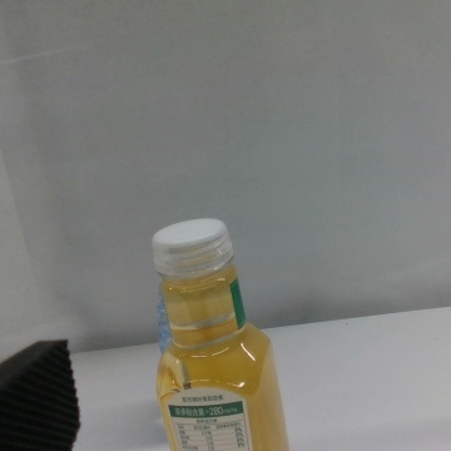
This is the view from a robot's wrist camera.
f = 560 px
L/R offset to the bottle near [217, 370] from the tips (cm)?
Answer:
Estimate: 4.3 centimeters to the left.
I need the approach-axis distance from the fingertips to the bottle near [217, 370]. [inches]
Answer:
Roughly 5.7 inches.
